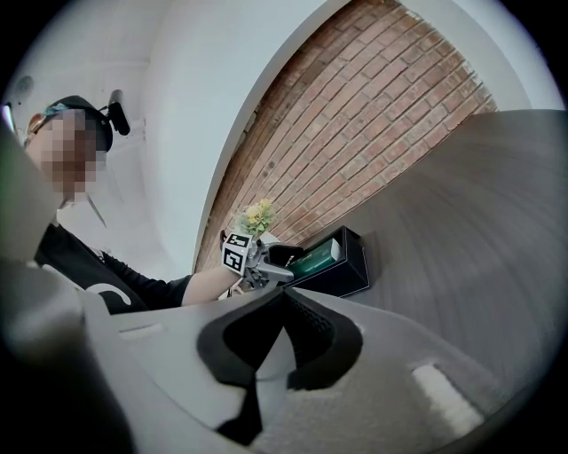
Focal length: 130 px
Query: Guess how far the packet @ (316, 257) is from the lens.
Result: ~0.280 meters.
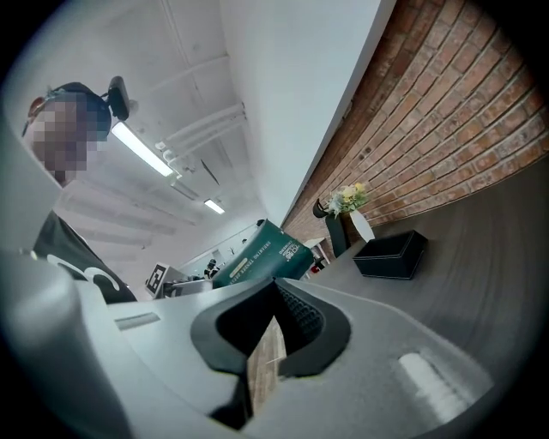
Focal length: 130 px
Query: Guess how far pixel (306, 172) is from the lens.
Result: ~1.072 meters.
